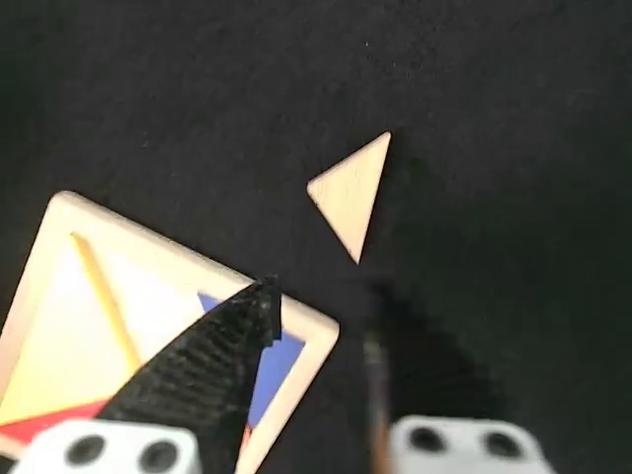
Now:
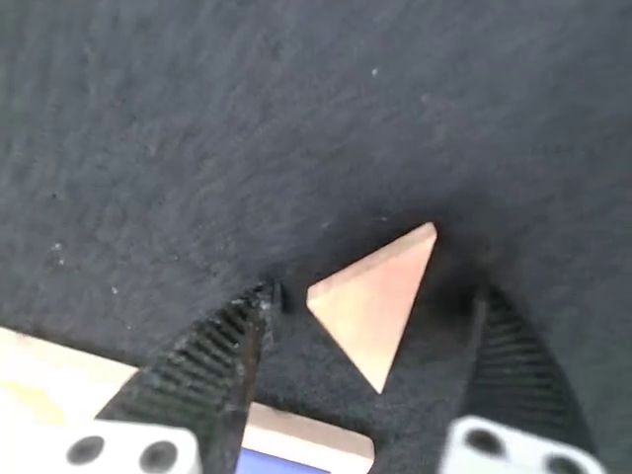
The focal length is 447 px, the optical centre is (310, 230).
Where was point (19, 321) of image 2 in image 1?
[100, 190]
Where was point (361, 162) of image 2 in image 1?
[355, 99]
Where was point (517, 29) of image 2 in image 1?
[449, 30]
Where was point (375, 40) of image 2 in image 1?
[370, 26]
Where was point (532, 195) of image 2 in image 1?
[455, 134]
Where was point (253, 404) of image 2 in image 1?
hidden
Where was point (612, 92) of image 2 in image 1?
[501, 74]
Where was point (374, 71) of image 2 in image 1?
[368, 43]
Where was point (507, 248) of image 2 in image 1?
[439, 169]
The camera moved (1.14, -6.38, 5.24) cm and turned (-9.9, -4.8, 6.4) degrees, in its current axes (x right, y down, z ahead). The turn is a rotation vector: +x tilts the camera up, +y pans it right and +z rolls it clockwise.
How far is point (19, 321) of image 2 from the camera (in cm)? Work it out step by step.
Same point in image 1: (100, 190)
Lens distortion: small
Without the rotation = (100, 190) rotated by (9.9, 4.8, -6.4) degrees = (132, 135)
Disparity in y = 135 - 321 = -186 px
Pixels from centre = 135 - 230 = -95 px
Depth = (focal length · move down - pixels from centre · move ahead) / disparity = (447 · (-6.38) - (-95) · 5.24) / (-186) = (-2851.86 - (-497.8)) / (-186) = -2354.06 / (-186) = 12.7 cm
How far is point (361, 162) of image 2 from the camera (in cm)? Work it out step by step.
Same point in image 1: (355, 99)
Lens distortion: small
Without the rotation = (355, 99) rotated by (9.9, 4.8, -6.4) degrees = (377, 1)
Disparity in y = 1 - 162 = -161 px
Pixels from centre = 1 - 230 = -229 px
Depth = (focal length · move down - pixels from centre · move ahead) / disparity = (447 · (-6.38) - (-229) · 5.24) / (-161) = (-2851.86 - (-1199.96)) / (-161) = -1651.9 / (-161) = 10.3 cm
